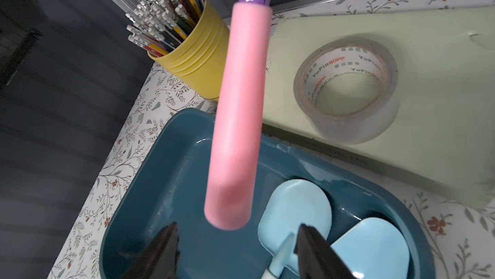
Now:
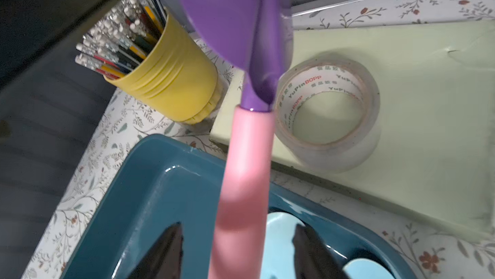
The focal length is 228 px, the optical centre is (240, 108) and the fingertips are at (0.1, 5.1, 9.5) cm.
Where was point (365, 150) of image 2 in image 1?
[381, 124]
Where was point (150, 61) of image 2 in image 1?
[189, 42]
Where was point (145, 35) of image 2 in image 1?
[187, 18]
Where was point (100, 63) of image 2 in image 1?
[149, 41]
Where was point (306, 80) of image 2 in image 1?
[329, 60]
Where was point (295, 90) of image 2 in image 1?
[319, 69]
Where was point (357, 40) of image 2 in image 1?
[382, 25]
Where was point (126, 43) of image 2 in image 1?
[171, 24]
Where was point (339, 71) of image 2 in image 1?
[362, 52]
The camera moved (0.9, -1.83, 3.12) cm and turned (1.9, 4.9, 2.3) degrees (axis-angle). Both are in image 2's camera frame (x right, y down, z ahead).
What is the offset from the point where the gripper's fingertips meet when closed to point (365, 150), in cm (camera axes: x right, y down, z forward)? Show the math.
In image 1: (381, 124)
Lens distortion: small
Without the rotation = (381, 124) rotated by (-1.9, -4.9, -2.3) degrees = (356, 126)
Shift in y = 126 - 150 = -24 px
Pixels from centre = 126 - 108 = 18 px
Depth = (focal length × move down - pixels from centre × move ahead) / shift = (228 × (-1.83) - 18 × 3.12) / (-24) = (-417.24 - 56.16) / (-24) = -473.4 / (-24) = 19.7 cm
Right of the camera ≈ 10.8 cm
Down from the camera ≈ 3.4 cm
From the fingertips = (right, down, depth) - fingertips = (10.8, 3.4, 19.7) - (0.1, 5.1, 9.5) = (10.7, -1.7, 10.2) cm
Is that point where the fingertips would close? no
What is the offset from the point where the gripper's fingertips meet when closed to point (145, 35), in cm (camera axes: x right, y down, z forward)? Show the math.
In image 1: (187, 18)
Lens distortion: small
Without the rotation = (187, 18) rotated by (-1.9, -4.9, -2.3) degrees = (163, 27)
Shift in x = 163 - 145 = 18 px
Pixels from centre = 163 - 240 = -77 px
Depth = (focal length × move right - pixels from centre × move ahead) / shift = (228 × 0.9 - (-77) × 3.12) / 18 = (205.2 - (-240.24)) / 18 = 445.44 / 18 = 24.7 cm
Right of the camera ≈ -10.2 cm
Down from the camera ≈ -7.3 cm
From the fingertips = (right, down, depth) - fingertips = (-10.2, -7.3, 24.7) - (0.1, 5.1, 9.5) = (-10.3, -12.4, 15.2) cm
Is that point where the fingertips would close? no
